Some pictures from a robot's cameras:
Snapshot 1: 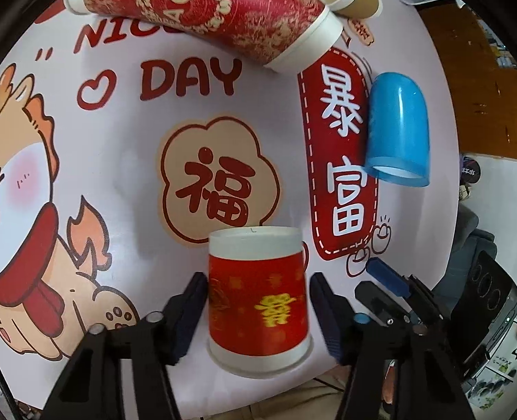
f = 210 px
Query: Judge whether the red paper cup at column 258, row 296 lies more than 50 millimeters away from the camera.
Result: yes
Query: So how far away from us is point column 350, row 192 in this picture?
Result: Somewhere near 182 millimeters.
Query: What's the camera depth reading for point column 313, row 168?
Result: It's roughly 162 millimeters from the lens.
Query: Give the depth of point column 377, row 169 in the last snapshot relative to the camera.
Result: 189 millimeters, roughly.
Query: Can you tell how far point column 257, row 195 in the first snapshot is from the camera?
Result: Close to 146 millimeters.
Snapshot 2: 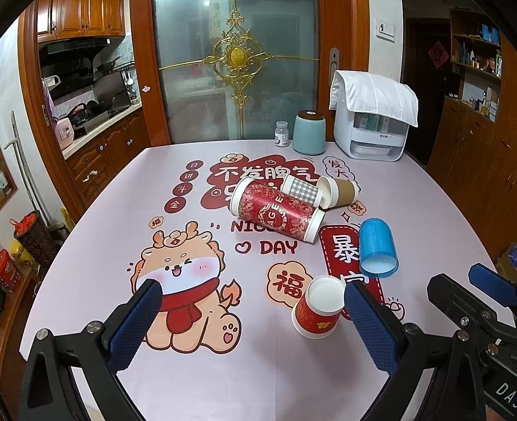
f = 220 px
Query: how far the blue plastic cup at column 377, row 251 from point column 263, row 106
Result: Estimated: 689 millimeters.
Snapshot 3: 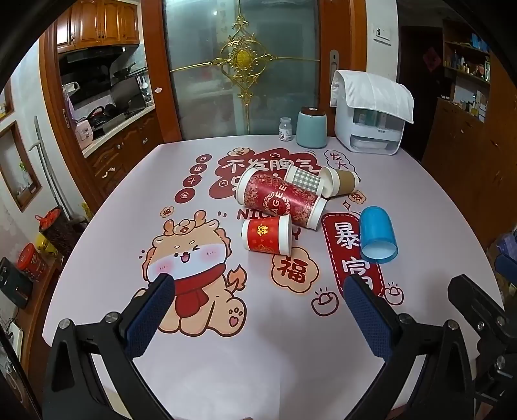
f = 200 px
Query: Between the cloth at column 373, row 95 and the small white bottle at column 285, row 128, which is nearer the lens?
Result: That's the cloth.
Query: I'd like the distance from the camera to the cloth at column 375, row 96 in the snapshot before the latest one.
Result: Roughly 529 millimeters.
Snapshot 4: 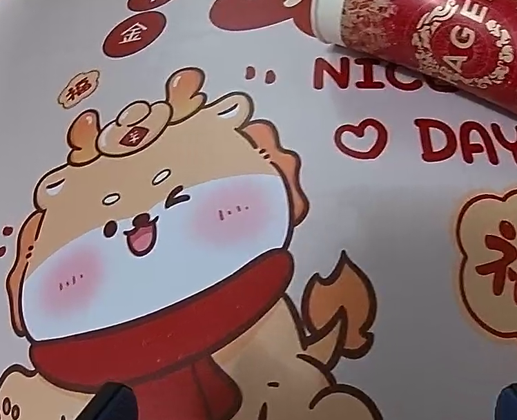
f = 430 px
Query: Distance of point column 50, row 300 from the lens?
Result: About 212 millimeters from the camera.
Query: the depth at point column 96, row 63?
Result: It's roughly 317 millimeters from the lens.
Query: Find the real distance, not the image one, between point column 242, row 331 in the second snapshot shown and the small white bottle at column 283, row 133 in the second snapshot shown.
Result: It's about 639 millimeters.
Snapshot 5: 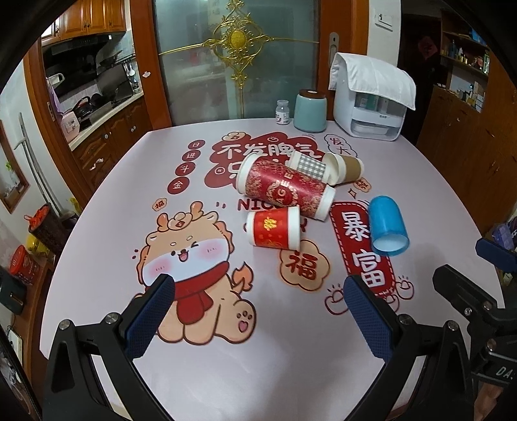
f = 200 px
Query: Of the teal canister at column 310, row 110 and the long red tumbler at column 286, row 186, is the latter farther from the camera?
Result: no
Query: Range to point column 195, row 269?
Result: It's roughly 303 millimeters from the lens.
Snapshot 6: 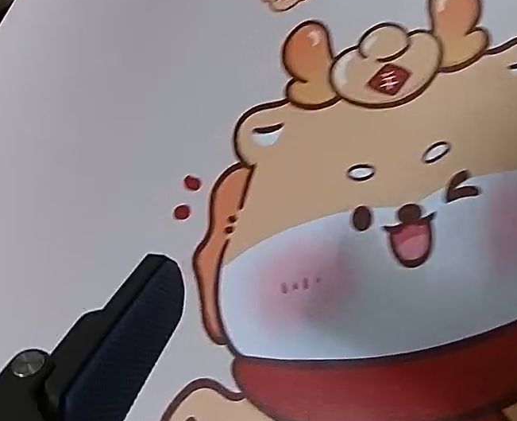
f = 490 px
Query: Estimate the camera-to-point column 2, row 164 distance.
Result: About 299 millimeters from the camera.
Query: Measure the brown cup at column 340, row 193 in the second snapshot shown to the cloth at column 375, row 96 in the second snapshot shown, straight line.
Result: They're about 374 millimeters apart.
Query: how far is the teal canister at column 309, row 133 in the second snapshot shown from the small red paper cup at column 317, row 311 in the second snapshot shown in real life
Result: Roughly 568 millimeters in a straight line.
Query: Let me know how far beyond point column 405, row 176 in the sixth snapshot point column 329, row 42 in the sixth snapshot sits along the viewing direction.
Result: It's 36 millimeters farther away.
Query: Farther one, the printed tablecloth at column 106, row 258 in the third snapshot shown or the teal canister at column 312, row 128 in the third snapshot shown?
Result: Probably the teal canister.
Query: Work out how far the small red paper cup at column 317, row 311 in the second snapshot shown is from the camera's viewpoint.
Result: Around 227 millimeters.
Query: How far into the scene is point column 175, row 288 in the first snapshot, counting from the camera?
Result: About 131 millimeters.
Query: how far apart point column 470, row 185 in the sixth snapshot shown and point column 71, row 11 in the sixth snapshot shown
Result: Around 304 millimeters.
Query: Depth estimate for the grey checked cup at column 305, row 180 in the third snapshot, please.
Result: I'd say 417 millimeters.
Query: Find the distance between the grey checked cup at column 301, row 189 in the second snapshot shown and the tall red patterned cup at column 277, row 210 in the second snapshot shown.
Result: About 93 millimeters.
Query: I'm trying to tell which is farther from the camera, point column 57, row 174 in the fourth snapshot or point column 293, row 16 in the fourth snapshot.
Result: Point column 293, row 16 in the fourth snapshot is further.
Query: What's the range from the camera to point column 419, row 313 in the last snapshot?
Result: Depth: 173 millimeters.
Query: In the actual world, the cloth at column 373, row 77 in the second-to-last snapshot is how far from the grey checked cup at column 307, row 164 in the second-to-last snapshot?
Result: I get 416 millimeters.
